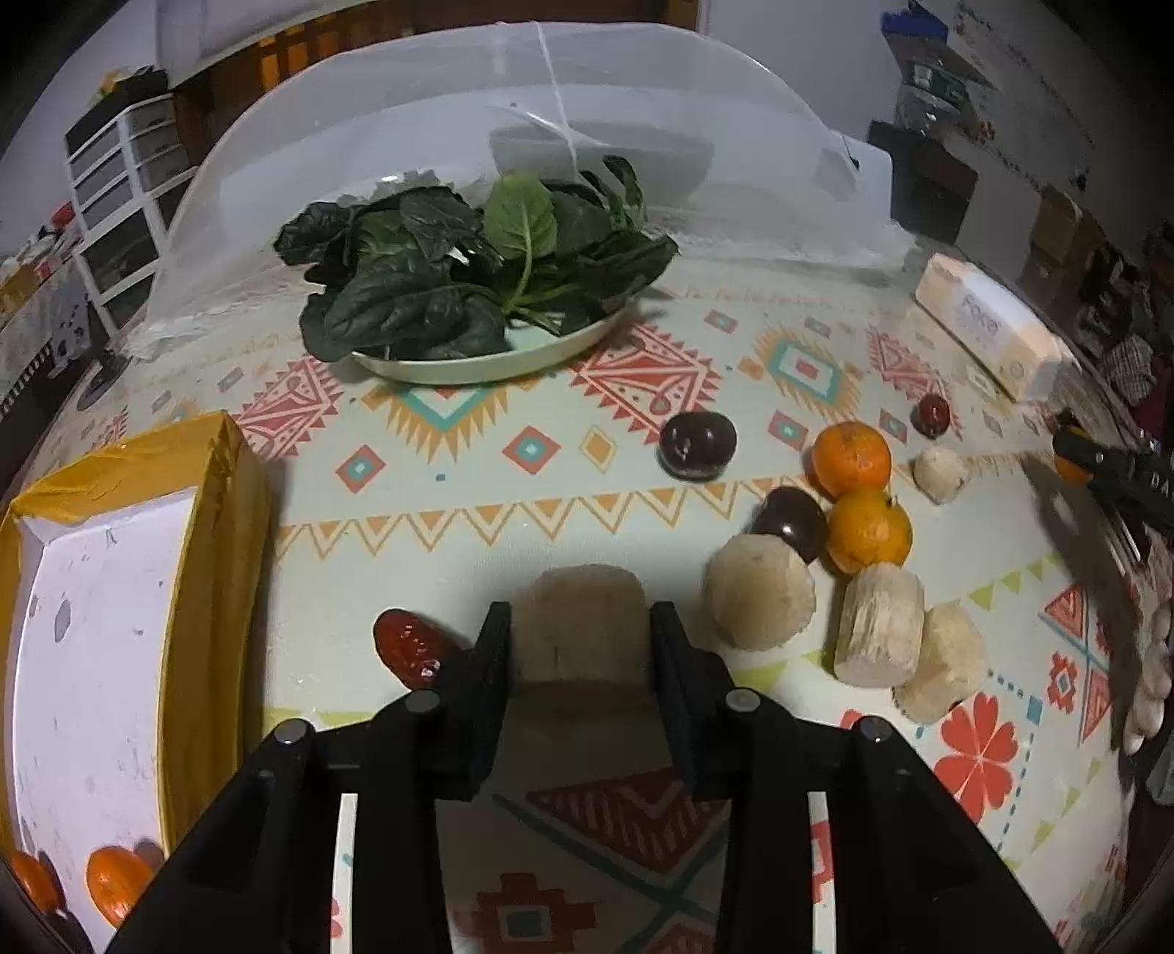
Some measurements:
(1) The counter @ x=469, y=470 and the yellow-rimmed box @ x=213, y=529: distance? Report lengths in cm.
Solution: 9.7
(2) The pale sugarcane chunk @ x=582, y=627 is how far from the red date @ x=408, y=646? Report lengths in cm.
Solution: 4.9
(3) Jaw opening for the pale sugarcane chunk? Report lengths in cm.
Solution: 3.2
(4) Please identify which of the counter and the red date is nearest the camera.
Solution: red date
